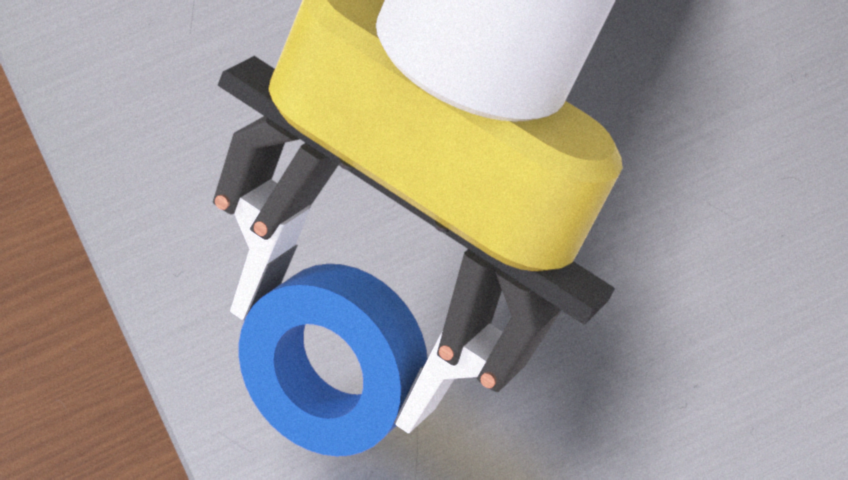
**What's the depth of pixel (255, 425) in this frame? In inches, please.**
around 29.9 inches

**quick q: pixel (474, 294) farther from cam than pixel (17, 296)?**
no

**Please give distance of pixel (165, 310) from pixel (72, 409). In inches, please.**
around 32.8 inches

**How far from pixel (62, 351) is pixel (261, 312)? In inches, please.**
around 40.3 inches

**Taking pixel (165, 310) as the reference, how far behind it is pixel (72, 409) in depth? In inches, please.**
around 31.8 inches

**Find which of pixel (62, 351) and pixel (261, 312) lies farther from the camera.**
pixel (62, 351)

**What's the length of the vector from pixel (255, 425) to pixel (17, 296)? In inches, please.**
around 35.4 inches

